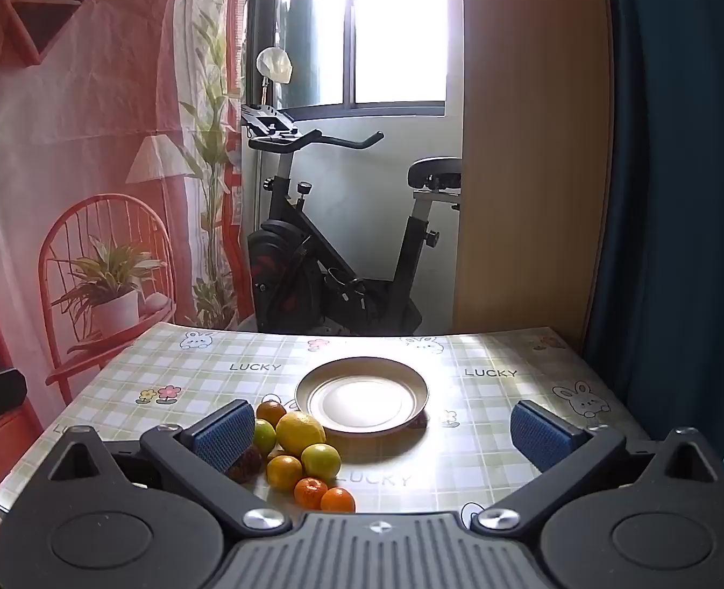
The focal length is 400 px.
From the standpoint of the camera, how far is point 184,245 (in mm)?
1043

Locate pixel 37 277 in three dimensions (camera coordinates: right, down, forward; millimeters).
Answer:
(-658, -40, 615)

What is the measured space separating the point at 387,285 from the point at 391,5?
1204mm

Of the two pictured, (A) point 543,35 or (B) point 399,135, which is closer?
(A) point 543,35

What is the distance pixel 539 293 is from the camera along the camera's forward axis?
77.6 cm

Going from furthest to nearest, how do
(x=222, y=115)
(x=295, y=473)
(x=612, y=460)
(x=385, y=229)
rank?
1. (x=385, y=229)
2. (x=222, y=115)
3. (x=295, y=473)
4. (x=612, y=460)

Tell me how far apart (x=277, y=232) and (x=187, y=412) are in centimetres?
102.3

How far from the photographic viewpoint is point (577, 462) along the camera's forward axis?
0.067 meters

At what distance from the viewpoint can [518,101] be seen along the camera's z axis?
2.199 ft

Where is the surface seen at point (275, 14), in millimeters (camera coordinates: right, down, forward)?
(-453, -1405, 1632)

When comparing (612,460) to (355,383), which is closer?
(612,460)

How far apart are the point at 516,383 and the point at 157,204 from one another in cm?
90.7

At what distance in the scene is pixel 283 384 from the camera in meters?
0.614

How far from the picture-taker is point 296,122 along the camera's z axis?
160.8 centimetres

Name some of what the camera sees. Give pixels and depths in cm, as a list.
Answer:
- lemon (300, 432): 44.8 cm
- counter (491, 407): 53.9 cm
- empty plate (361, 396): 57.6 cm

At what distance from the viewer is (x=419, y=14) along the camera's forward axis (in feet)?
4.451

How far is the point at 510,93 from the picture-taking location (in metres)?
0.673

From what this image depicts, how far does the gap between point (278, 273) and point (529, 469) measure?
1.267 m
